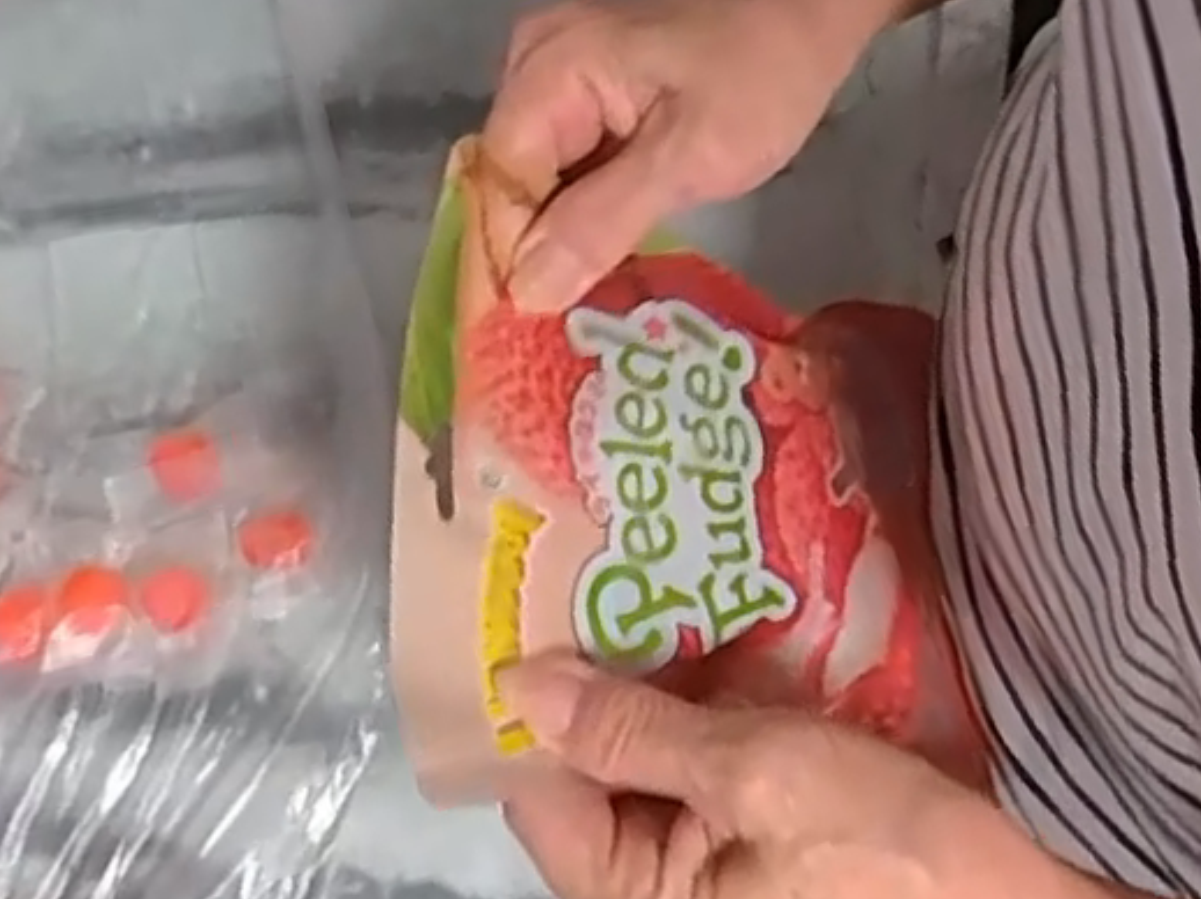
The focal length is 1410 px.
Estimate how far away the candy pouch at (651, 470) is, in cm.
37.3
